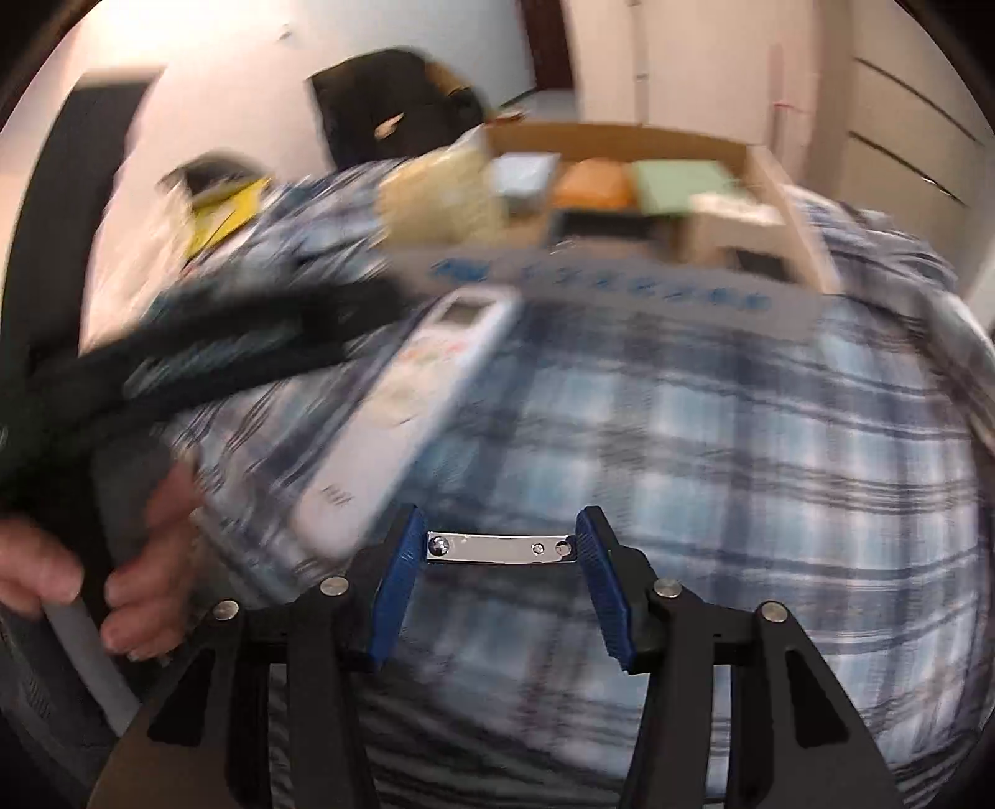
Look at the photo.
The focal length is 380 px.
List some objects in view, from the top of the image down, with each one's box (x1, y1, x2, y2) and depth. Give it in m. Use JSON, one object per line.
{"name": "cardboard box", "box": [389, 122, 841, 340], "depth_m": 0.137}
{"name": "orange object", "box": [553, 158, 636, 210], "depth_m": 0.216}
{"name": "white remote control", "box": [291, 284, 521, 560], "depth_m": 0.150}

